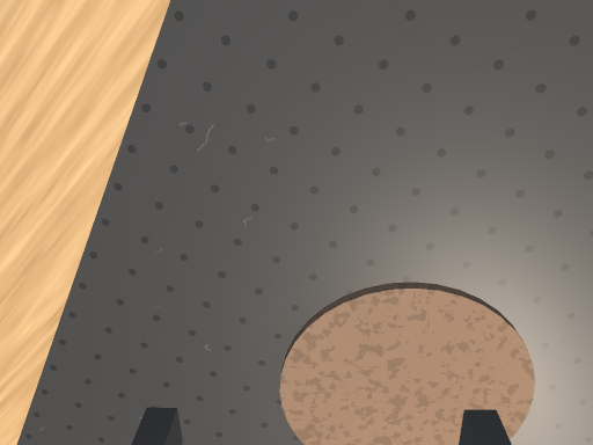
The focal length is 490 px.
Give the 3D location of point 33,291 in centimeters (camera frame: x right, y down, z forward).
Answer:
(-9.5, 2.5, 17.6)

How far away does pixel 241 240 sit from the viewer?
0.16 m

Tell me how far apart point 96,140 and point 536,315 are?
0.15m

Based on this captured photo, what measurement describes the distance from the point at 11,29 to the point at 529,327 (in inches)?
7.37

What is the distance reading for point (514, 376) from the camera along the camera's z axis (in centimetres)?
17.1

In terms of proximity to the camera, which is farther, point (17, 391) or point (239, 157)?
point (17, 391)

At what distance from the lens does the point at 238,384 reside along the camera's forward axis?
18.5cm

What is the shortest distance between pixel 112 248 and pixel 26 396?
0.278ft

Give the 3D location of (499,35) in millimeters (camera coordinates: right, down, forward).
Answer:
(54, -50, 130)

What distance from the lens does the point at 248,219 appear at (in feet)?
0.51

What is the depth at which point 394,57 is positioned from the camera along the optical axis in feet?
0.44

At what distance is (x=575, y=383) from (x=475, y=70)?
12.0 centimetres

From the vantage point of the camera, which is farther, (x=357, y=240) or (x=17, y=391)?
(x=17, y=391)

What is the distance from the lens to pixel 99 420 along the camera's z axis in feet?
0.65

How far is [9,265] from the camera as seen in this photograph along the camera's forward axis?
0.563 ft

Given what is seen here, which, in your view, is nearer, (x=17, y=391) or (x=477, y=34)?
(x=477, y=34)

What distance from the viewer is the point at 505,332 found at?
164 millimetres
